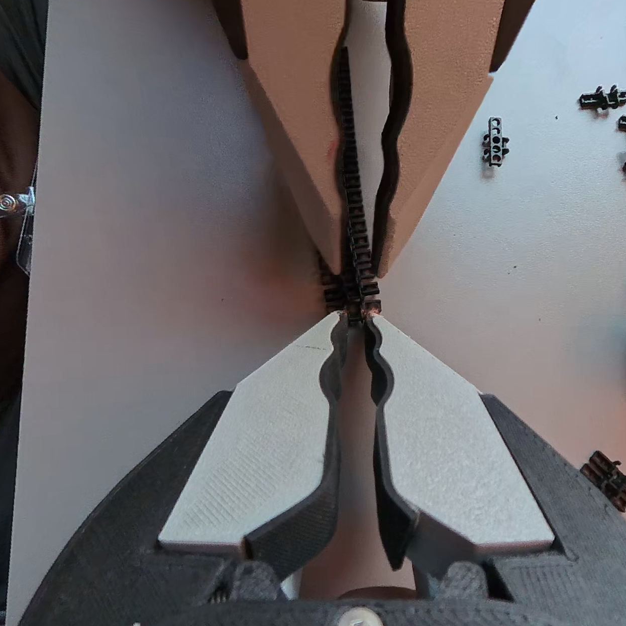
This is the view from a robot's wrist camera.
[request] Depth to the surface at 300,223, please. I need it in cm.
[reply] approx. 16.7 centimeters
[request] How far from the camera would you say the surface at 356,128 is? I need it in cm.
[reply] approx. 17.6 centimeters
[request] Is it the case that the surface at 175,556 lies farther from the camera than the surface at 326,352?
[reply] nope
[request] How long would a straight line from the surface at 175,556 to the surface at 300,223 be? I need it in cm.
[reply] approx. 12.9 centimeters
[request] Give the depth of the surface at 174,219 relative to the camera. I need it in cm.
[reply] approx. 16.9 centimeters
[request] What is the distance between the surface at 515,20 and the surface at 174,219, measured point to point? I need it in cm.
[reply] approx. 12.7 centimeters
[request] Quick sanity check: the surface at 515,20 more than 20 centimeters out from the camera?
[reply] nope
